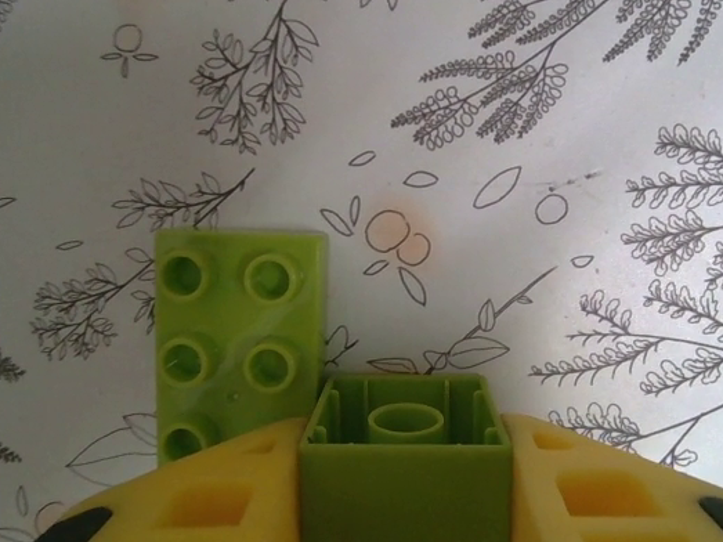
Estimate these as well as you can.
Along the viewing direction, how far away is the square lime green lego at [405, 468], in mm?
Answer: ~78 millimetres
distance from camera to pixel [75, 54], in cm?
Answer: ~10.9 centimetres
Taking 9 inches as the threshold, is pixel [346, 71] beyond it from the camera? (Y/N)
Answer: N
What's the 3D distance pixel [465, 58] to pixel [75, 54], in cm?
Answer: ~7.8 centimetres
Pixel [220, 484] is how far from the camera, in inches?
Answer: ~2.9 inches
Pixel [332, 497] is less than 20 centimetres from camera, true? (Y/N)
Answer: Y
